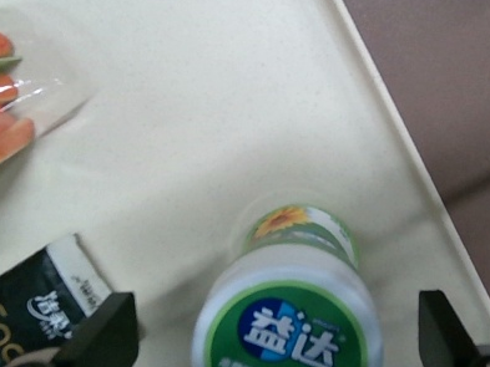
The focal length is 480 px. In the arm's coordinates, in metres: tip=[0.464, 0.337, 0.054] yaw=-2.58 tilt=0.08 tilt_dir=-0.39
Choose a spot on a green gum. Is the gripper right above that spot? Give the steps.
Green gum: at (286, 342)
Where the gripper would land: (282, 296)
Gap right in the picture ≈ 0.004 m
Gap up in the picture ≈ -0.004 m
Picture right, in the arm's axes = (cos(yaw), sin(yaw)) = (cos(-2.58), sin(-2.58)) = (-0.846, -0.533)
Picture up, in the arm's axes = (-sin(yaw), cos(yaw)) = (0.533, -0.846)
Move = gap right * picture right + gap up * picture up = 0.004 * (-0.846, -0.533) + (-0.004) * (0.533, -0.846) = (-0.006, 0.001) m
Goal = tip + move = (0.464, 0.337) + (-0.006, 0.001) = (0.458, 0.338) m
Length of the move = sqrt((-0.006)^2 + 0.001^2) = 0.006 m
Lined up (within 0.02 m)? 0.006 < 0.02, so yes
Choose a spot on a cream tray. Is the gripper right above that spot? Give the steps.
Cream tray: at (196, 56)
Where the gripper would land: (282, 296)
Gap right in the picture ≈ -0.042 m
Gap up in the picture ≈ 0.083 m
Picture right, in the arm's axes = (cos(yaw), sin(yaw)) = (cos(-2.58), sin(-2.58)) = (-0.846, -0.533)
Picture up, in the arm's axes = (-sin(yaw), cos(yaw)) = (0.533, -0.846)
Move = gap right * picture right + gap up * picture up = -0.042 * (-0.846, -0.533) + 0.083 * (0.533, -0.846) = (0.080, -0.048) m
Goal = tip + move = (0.464, 0.337) + (0.080, -0.048) = (0.544, 0.289) m
Length of the move = sqrt(0.080^2 + (-0.048)^2) = 0.093 m
Lined up (within 0.02 m)? 0.093 >= 0.02, so no
